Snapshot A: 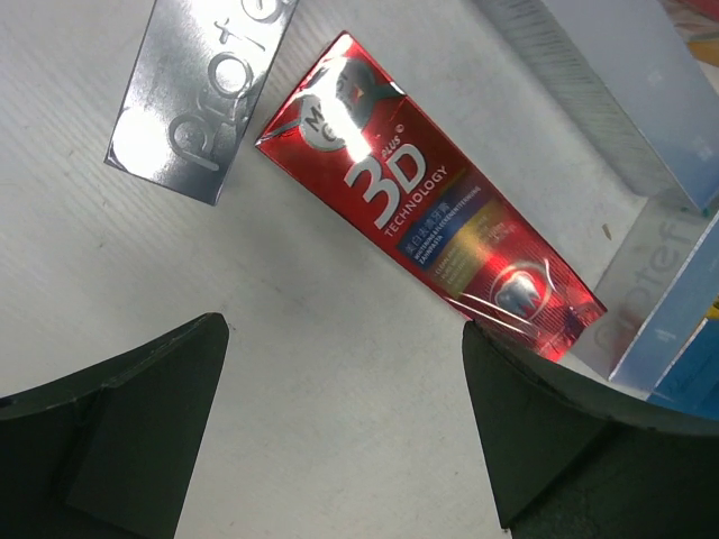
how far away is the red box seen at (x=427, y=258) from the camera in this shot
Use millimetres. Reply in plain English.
The red box seen at (x=427, y=258) sits about 204mm away.
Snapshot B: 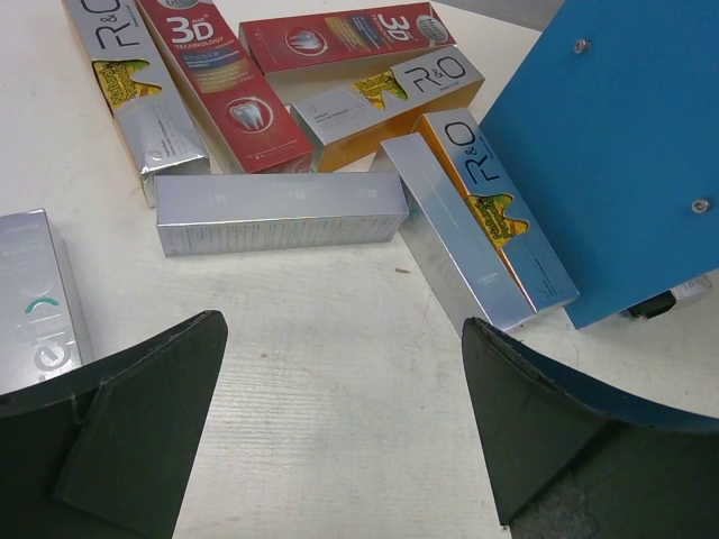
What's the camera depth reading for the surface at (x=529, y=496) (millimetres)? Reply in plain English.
The camera is 92mm from the surface at (x=529, y=496).
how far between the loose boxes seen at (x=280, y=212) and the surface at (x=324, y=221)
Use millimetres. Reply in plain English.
About 30mm, straight-line.
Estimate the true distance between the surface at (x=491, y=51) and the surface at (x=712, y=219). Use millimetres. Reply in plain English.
They're about 330mm apart.
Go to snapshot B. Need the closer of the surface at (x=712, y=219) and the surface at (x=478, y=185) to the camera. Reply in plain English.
The surface at (x=712, y=219) sits closer.
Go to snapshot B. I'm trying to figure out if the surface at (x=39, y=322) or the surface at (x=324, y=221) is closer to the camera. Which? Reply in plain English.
The surface at (x=39, y=322) is the nearer one.
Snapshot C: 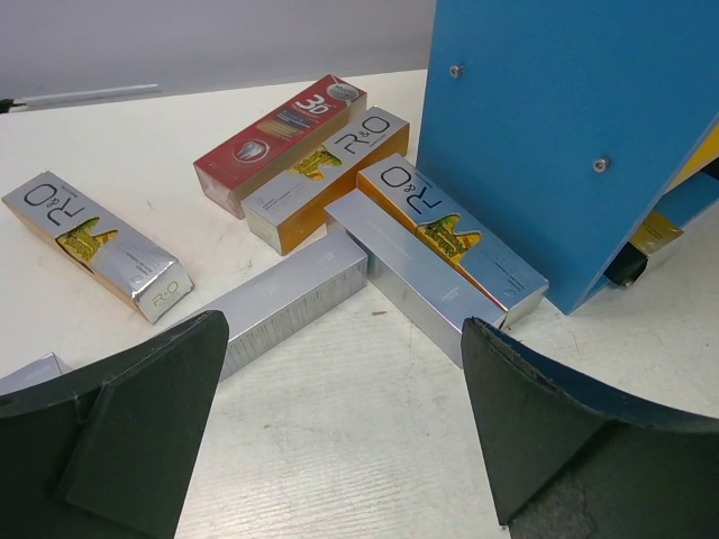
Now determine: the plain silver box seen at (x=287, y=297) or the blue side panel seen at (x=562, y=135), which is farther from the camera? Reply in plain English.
The plain silver box is the more distant one.
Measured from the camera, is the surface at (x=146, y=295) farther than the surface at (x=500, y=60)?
yes
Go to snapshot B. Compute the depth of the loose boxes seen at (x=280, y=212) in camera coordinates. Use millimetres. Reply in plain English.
Close to 290mm.
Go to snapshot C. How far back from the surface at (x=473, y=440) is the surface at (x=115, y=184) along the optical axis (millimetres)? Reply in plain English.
Depth difference is 152mm.
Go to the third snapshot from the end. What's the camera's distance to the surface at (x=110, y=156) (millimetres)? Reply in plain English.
That's 161mm.
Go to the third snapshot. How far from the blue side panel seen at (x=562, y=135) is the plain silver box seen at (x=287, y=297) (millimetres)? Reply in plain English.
That's roughly 215mm.
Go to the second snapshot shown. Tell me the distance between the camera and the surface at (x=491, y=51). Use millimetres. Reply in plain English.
Maybe 491mm.
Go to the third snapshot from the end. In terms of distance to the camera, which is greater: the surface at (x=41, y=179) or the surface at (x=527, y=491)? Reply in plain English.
I'd go with the surface at (x=41, y=179).
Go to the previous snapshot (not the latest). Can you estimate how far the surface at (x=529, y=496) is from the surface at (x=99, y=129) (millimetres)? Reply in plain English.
Straight line: 367mm.
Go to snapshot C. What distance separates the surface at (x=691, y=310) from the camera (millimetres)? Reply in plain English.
Estimated at 363mm.
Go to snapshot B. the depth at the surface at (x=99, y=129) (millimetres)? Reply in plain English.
The surface at (x=99, y=129) sits about 330mm away.
